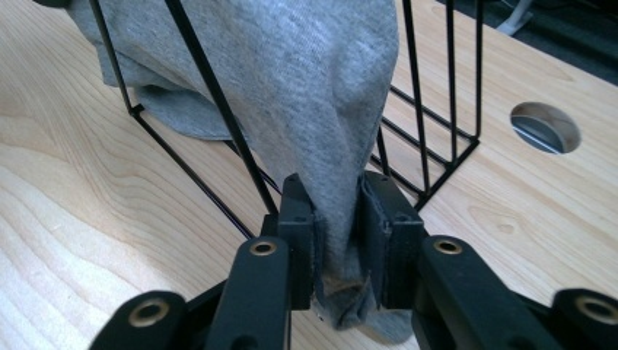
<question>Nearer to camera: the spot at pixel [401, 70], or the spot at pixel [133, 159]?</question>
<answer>the spot at pixel [133, 159]</answer>
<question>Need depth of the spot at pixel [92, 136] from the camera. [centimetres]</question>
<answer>21.8 centimetres</answer>
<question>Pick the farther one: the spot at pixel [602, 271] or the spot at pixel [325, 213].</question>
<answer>the spot at pixel [602, 271]</answer>
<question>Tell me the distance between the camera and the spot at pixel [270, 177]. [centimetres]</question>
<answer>20.2 centimetres</answer>
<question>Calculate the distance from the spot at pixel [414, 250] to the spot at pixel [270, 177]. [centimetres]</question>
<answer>13.8 centimetres</answer>
